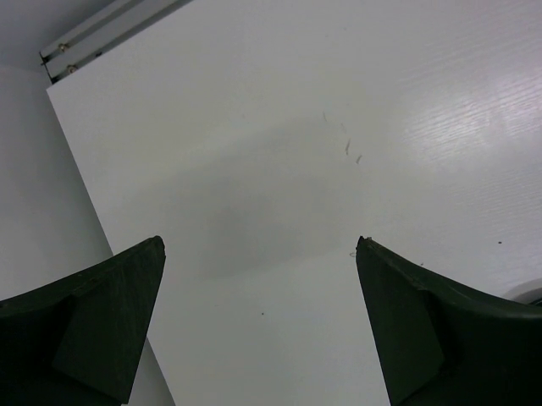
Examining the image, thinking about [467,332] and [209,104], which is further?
[209,104]

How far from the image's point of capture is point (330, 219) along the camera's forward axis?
1.211 feet

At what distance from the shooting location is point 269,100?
14.34 inches

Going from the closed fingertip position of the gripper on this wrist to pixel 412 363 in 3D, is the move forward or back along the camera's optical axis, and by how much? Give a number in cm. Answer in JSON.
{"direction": "back", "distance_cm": 5.9}

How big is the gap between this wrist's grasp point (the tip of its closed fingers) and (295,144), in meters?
0.233

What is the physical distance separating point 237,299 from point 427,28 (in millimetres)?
362

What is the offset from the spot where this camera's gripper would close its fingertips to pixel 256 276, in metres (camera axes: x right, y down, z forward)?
(-0.015, 0.071, 0.258)

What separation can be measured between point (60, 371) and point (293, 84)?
1.086 feet

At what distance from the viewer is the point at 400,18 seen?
0.313m

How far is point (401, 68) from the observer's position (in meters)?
0.321

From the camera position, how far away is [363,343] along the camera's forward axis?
0.384m

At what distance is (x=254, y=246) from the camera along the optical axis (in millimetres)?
400

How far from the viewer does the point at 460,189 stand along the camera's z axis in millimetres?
327

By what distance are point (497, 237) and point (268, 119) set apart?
26.4 cm

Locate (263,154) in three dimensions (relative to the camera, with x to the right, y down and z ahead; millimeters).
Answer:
(-12, -56, 377)

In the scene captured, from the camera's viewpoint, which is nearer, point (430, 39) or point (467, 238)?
point (430, 39)

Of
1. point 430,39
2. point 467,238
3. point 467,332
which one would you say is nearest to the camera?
point 467,332

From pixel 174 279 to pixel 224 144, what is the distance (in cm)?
19.3

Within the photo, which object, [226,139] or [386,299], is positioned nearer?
[386,299]

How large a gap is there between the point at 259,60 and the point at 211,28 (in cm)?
6.8

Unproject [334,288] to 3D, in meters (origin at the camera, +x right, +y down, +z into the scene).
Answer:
(0.070, 0.097, 0.382)

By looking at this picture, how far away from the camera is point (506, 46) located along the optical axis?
0.294 meters

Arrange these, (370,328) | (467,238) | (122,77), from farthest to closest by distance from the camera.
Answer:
1. (122,77)
2. (370,328)
3. (467,238)

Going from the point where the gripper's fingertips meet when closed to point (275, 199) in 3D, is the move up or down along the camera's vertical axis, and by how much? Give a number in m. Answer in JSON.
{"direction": "up", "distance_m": 0.023}

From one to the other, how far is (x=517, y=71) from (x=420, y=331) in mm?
316

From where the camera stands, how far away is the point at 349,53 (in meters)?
0.333

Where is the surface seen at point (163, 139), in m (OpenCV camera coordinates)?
(-0.137, -0.080, 0.409)
